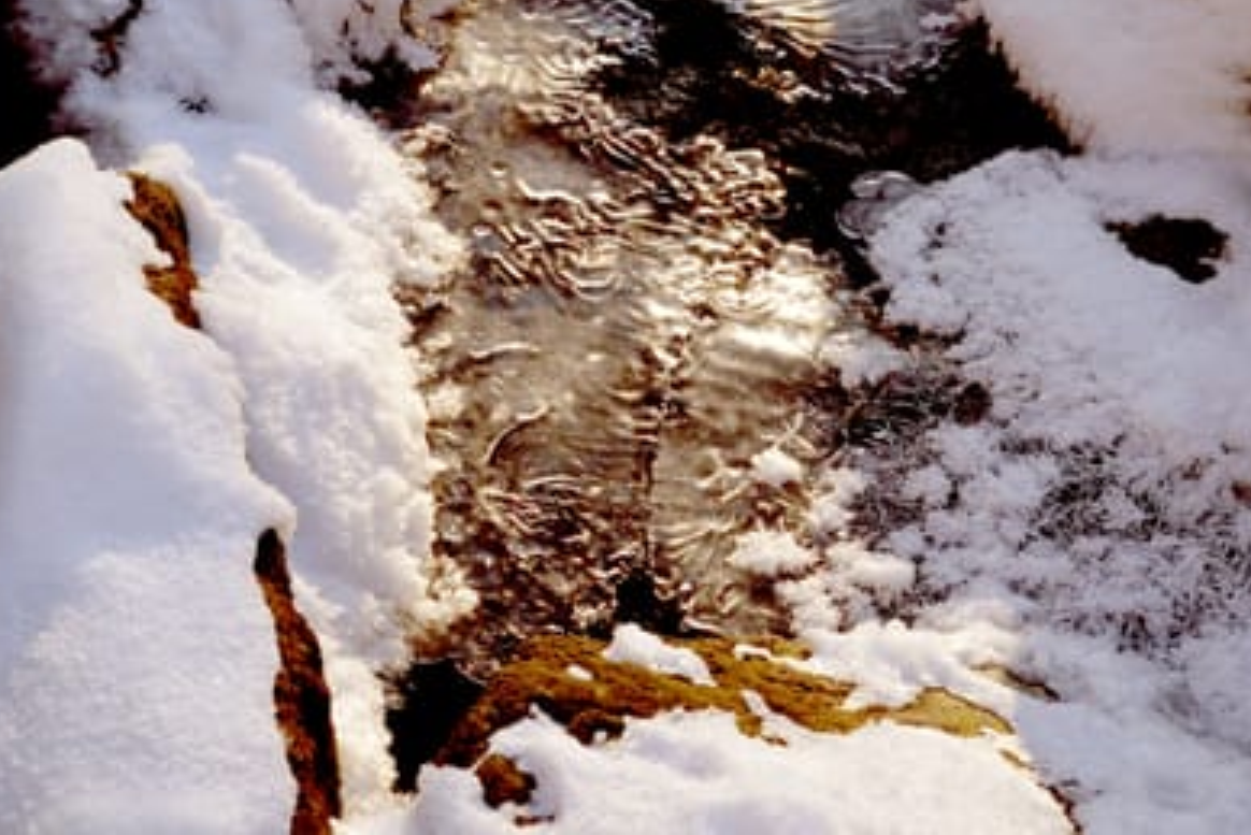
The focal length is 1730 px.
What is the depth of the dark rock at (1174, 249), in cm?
379.5
